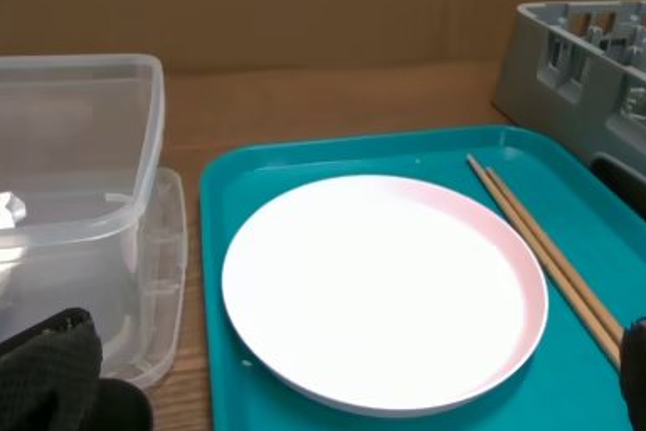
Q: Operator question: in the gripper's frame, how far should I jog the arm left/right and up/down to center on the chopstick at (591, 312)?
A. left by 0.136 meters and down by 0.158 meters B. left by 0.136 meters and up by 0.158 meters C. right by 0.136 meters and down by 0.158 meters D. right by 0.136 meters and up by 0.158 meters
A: C. right by 0.136 meters and down by 0.158 meters
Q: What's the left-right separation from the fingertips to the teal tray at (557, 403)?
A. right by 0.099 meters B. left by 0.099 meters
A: A. right by 0.099 meters
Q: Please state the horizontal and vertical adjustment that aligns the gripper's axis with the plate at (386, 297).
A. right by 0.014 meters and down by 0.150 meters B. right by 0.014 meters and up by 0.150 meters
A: A. right by 0.014 meters and down by 0.150 meters
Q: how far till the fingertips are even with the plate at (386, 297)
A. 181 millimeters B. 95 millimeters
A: A. 181 millimeters
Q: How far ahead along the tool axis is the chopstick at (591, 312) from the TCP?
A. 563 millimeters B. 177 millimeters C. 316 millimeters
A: B. 177 millimeters
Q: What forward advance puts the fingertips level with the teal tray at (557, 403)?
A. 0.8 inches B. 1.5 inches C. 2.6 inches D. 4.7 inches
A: D. 4.7 inches
